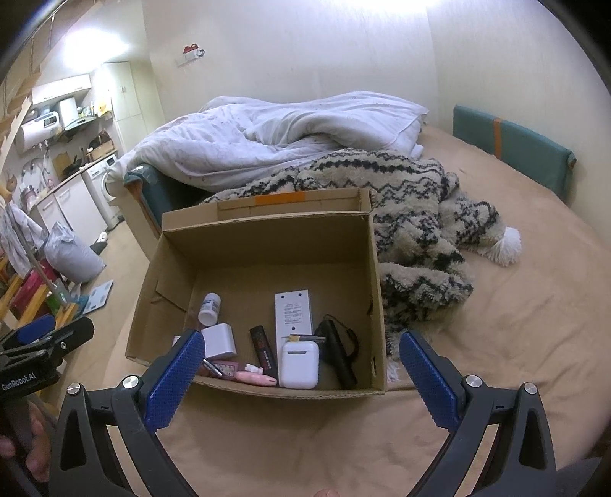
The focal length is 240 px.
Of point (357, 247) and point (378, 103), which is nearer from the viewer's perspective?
point (357, 247)

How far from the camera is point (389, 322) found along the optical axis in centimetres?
28.1

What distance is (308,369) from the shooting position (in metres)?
0.23

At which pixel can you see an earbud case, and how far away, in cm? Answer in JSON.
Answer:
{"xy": [299, 364], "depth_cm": 23.6}

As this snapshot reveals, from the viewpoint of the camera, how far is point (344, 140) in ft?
2.12

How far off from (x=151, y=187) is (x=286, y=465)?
66.7 cm

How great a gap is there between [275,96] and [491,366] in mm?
1768

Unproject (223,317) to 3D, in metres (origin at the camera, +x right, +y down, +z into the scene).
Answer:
(-0.116, 0.075, 0.324)

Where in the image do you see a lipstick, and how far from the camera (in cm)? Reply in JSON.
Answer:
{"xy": [264, 350], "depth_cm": 28.0}

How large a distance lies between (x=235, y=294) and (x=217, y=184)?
39.2 cm

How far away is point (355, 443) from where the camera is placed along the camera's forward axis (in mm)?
191

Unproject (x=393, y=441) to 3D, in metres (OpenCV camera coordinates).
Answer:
(0.095, 0.186, 0.184)

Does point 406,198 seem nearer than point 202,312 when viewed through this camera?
No

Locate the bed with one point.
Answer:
[535,314]

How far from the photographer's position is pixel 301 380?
0.748ft

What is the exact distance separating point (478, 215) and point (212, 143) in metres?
0.66

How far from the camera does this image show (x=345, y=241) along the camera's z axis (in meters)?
0.29

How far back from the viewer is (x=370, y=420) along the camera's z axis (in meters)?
0.21

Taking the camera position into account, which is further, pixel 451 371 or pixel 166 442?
pixel 166 442

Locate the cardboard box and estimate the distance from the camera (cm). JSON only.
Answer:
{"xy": [376, 291], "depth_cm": 20.9}

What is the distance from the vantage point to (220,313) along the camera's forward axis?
328 millimetres
